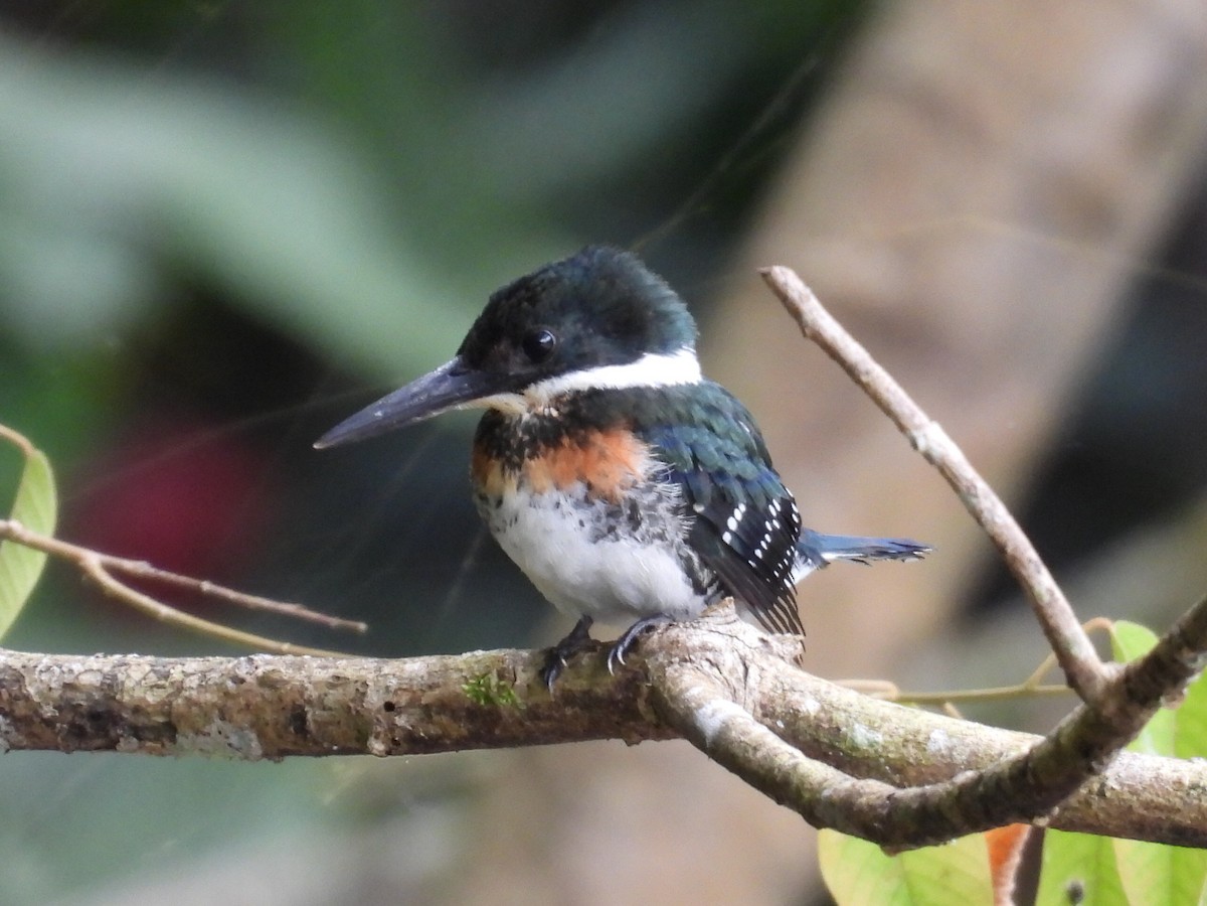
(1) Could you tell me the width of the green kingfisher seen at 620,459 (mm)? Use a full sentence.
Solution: The real-world width of the green kingfisher seen at 620,459 is close to 73 mm.
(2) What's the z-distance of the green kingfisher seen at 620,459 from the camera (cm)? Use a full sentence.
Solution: The range from the camera to the green kingfisher seen at 620,459 is 55.3 cm.
